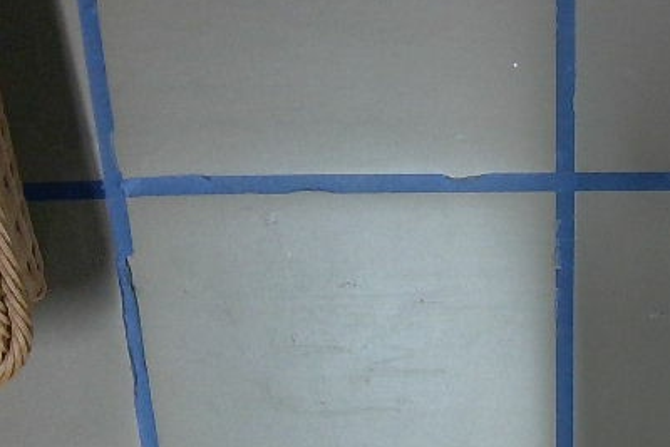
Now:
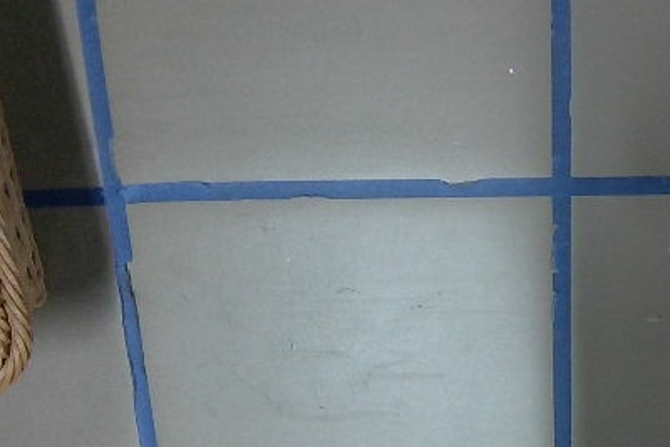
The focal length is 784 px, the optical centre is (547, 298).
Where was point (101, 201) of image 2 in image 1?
[101, 195]
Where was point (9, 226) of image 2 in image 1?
[9, 220]
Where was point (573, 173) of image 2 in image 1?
[577, 168]
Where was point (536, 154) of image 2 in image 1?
[540, 149]
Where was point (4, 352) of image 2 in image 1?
[4, 346]
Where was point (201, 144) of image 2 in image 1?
[203, 138]
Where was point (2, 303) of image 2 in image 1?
[2, 297]
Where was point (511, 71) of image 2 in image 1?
[515, 65]
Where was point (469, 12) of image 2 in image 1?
[473, 6]
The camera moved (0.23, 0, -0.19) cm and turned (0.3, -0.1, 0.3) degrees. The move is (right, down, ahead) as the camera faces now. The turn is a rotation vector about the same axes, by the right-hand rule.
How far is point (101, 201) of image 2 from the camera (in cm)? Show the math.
Same point in image 1: (101, 195)
Lens distortion: small
Without the rotation = (101, 195) rotated by (-0.3, 0.1, -0.3) degrees = (103, 202)
Parallax in x = 103 − 101 = 2 px, too small to triangulate
Estimated depth ≈ 42.3 cm
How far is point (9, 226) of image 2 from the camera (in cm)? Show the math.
Same point in image 1: (9, 220)
Lens distortion: small
Without the rotation = (9, 220) rotated by (-0.3, 0.1, -0.3) degrees = (11, 227)
Parallax in x = 11 − 9 = 2 px, too small to triangulate
Estimated depth ≈ 39.3 cm
